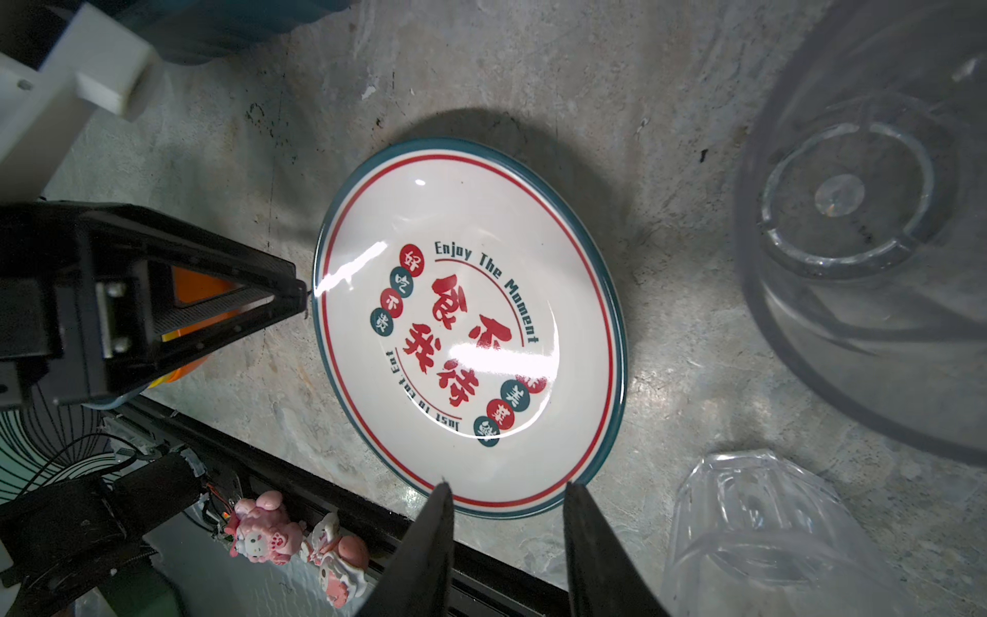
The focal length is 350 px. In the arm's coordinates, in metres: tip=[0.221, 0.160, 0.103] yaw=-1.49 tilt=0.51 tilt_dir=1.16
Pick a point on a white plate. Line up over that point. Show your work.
White plate: at (468, 311)
Going straight down, the gripper lands at: (581, 375)
Gap right in the image ≈ -0.069 m
Gap up in the image ≈ 0.021 m
Image right, in the arm's axes = (cos(yaw), sin(yaw)) = (cos(-1.49), sin(-1.49)) = (0.081, -0.997)
Image up, in the arm's axes = (-sin(yaw), cos(yaw)) = (0.997, 0.081)
Move = gap right × image right + gap up × image up = -0.069 × (0.081, -0.997) + 0.021 × (0.997, 0.081) = (0.015, 0.070) m
Goal = tip + move = (0.221, 0.160) + (0.015, 0.070) = (0.236, 0.230) m
Distance to move = √(0.015² + 0.070²) = 0.072 m
Lined up before the move (within 0.02 m)? 0.072 ≥ 0.02, so no
